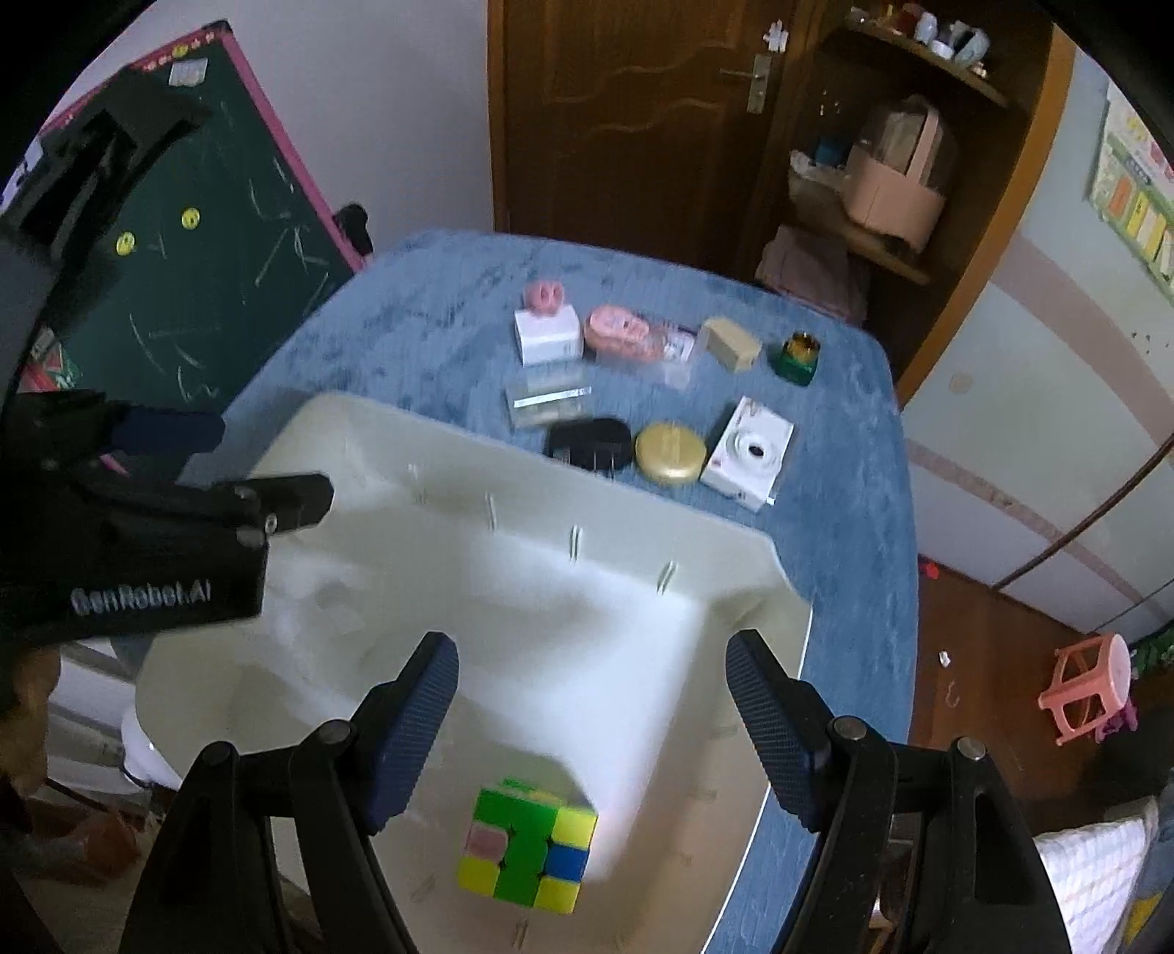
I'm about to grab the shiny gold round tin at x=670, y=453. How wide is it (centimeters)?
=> roughly 5.3 cm
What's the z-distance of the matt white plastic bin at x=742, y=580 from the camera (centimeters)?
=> roughly 24.3 cm
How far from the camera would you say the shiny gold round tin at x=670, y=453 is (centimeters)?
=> roughly 31.8 cm
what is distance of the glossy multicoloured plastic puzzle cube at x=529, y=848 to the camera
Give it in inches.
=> roughly 6.3 in
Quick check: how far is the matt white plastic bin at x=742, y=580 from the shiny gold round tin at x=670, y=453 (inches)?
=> roughly 4.5 in
